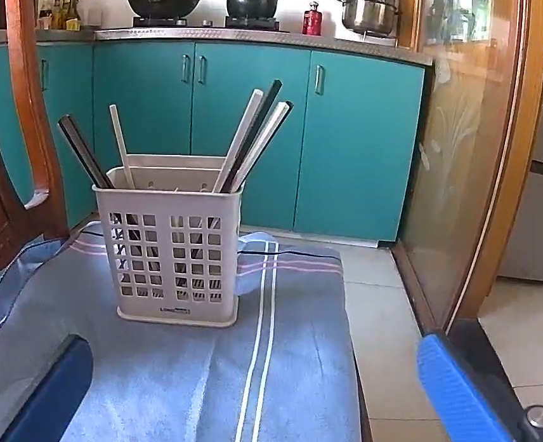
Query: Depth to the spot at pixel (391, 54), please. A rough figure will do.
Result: About 1.3 m
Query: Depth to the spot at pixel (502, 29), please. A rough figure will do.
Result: About 0.7 m
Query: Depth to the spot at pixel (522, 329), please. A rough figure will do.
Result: About 1.1 m
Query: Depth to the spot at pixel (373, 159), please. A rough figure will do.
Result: About 1.4 m
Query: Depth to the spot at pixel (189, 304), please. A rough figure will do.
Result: About 0.4 m
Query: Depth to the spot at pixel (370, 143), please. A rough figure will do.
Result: About 1.4 m
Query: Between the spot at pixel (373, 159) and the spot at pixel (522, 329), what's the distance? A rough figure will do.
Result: About 0.8 m
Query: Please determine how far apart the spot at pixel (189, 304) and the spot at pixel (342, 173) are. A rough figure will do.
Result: About 1.1 m
